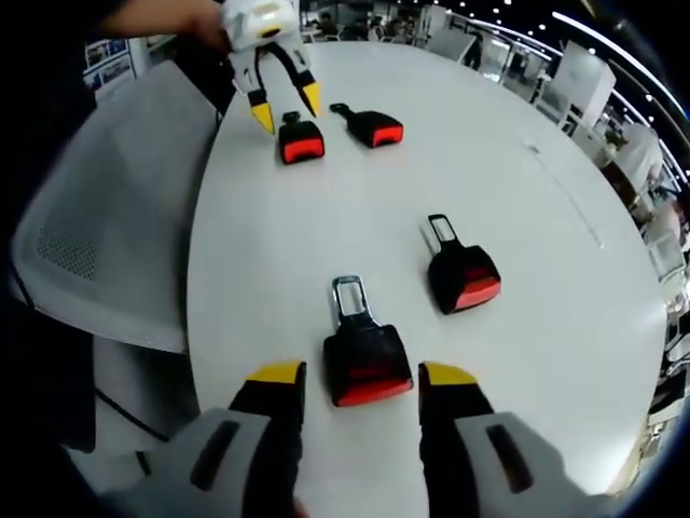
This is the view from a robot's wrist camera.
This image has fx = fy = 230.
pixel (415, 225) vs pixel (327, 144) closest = pixel (415, 225)
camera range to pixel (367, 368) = 0.12 meters
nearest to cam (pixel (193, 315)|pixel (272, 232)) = pixel (193, 315)
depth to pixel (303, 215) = 0.20 meters
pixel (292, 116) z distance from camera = 0.29 meters
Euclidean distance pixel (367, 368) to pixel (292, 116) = 0.35 meters
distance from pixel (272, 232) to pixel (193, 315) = 0.10 meters
